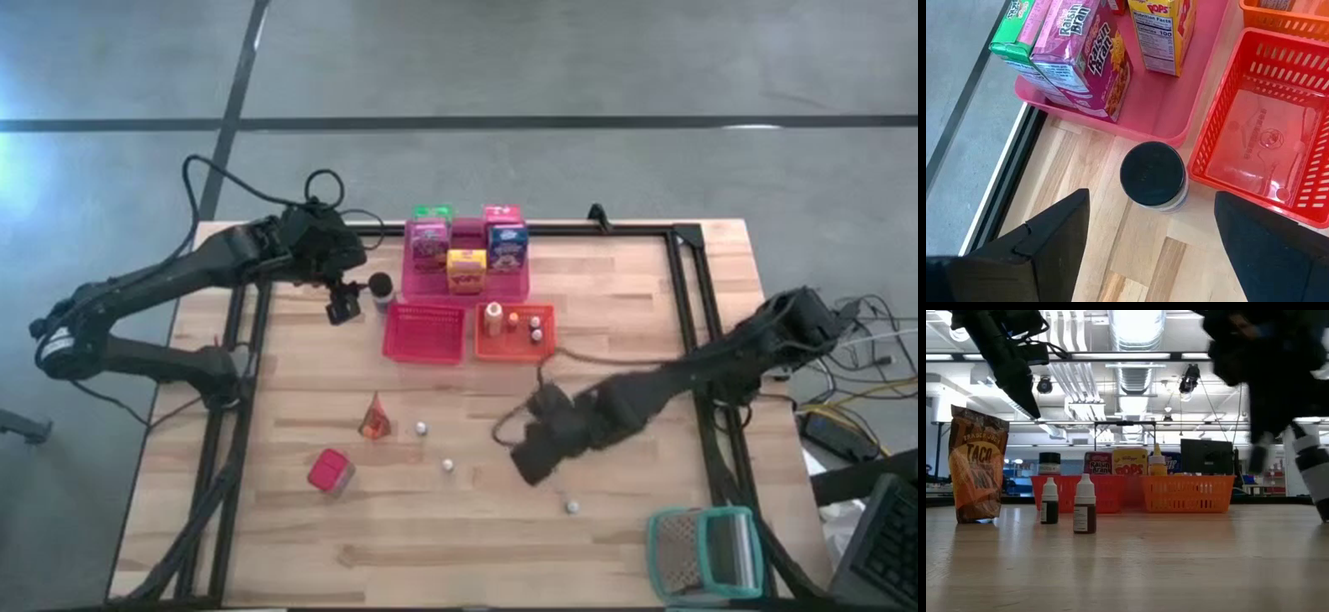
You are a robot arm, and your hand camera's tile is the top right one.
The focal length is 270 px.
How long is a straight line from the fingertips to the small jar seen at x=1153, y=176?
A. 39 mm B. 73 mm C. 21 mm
B
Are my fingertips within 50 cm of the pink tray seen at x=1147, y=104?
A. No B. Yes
B
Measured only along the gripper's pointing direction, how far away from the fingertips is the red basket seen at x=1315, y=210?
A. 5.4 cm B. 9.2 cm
B
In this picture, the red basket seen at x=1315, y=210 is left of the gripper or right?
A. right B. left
A
